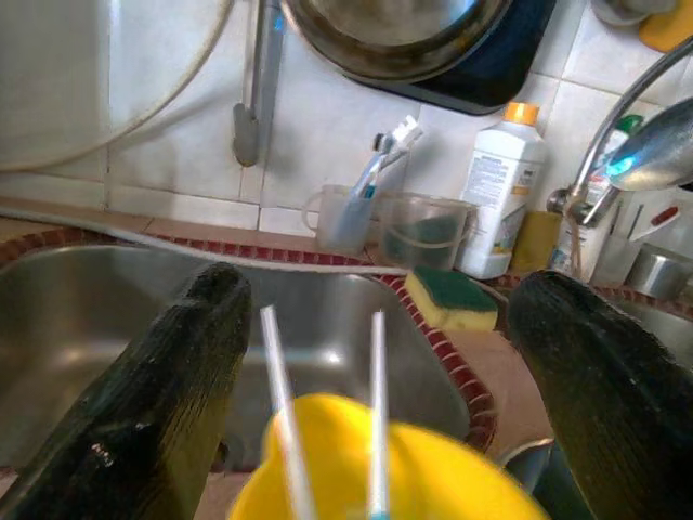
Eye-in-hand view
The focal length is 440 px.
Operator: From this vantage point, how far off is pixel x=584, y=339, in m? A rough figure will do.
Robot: 0.07 m
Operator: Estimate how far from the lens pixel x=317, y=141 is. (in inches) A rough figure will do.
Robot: 22 in
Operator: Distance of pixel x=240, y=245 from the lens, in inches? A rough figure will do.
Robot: 21 in
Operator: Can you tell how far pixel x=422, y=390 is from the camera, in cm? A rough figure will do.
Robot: 41 cm
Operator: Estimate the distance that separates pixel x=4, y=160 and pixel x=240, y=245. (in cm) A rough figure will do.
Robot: 29 cm
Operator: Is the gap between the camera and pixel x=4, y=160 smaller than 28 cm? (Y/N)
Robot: N
